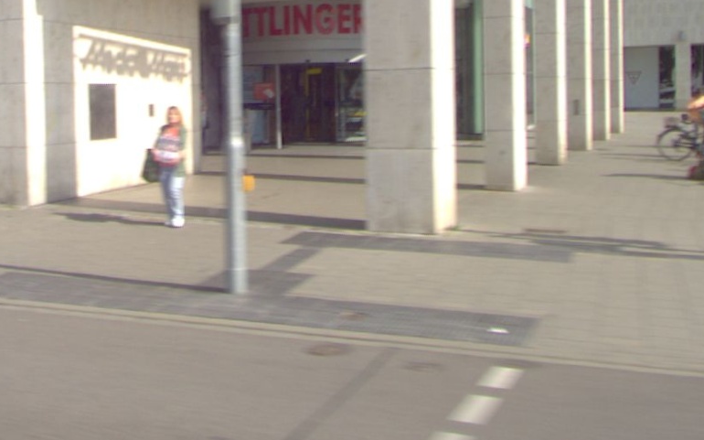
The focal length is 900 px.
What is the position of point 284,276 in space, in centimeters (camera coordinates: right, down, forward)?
(-65, 52, 869)

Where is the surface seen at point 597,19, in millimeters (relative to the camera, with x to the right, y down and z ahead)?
(7438, -6030, 29710)

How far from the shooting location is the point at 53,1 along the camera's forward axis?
512 inches

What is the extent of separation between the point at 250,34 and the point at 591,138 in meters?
11.3

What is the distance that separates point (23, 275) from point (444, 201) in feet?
17.3

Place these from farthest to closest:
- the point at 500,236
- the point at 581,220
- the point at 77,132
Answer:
the point at 77,132, the point at 581,220, the point at 500,236

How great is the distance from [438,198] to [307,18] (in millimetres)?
15483

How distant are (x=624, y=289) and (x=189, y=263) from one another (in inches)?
158

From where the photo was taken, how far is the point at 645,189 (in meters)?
16.9

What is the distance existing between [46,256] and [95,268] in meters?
0.82

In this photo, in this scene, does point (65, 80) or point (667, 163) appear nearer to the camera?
point (65, 80)

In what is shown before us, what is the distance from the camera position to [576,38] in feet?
82.2

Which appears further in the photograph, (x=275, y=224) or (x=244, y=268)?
(x=275, y=224)

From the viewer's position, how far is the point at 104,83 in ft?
47.7

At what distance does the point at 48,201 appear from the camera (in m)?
13.1

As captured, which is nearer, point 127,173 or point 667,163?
point 127,173

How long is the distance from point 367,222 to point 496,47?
220 inches

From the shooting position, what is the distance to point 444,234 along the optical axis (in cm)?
1131

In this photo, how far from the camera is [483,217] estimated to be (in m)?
13.1

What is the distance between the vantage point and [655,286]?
867 centimetres

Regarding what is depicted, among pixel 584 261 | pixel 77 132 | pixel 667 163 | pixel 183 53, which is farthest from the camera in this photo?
pixel 667 163

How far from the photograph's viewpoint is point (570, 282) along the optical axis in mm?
8754

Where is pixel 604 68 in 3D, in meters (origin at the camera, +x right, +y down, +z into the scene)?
(7.64, -4.60, 29.87)
